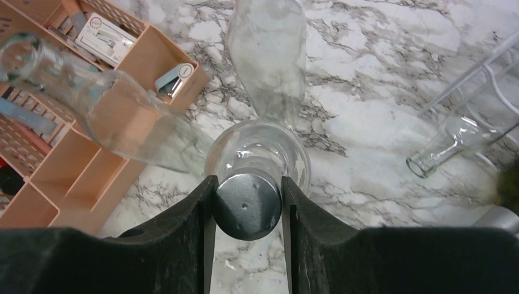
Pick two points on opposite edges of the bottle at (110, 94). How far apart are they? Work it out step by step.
Real size ≈ 5.0 cm
Opposite edges: (86, 132), (125, 73)
Size in the image = √((125 − 86)² + (132 − 73)²) = 71 px
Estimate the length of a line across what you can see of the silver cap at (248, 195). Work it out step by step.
Real size ≈ 3.3 cm
Opposite edges: (242, 239), (252, 169)
Size in the image = √((252 − 242)² + (239 − 169)²) = 71 px
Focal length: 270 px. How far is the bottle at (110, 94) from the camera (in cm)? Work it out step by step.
Distance = focal length × real size / size in the image = 270 × 5.0 / 71 = 19.0 cm
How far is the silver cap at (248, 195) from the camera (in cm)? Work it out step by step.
Distance = focal length × real size / size in the image = 270 × 3.3 / 71 = 12.5 cm
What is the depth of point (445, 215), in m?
0.317
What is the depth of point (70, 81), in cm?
15.2
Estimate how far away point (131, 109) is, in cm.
19.1
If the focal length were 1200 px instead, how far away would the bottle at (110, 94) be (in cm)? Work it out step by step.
Distance = focal length × real size / size in the image = 1200 × 5.0 / 71 = 84.5 cm
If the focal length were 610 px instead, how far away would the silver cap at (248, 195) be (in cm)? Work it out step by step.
Distance = focal length × real size / size in the image = 610 × 3.3 / 71 = 28.4 cm
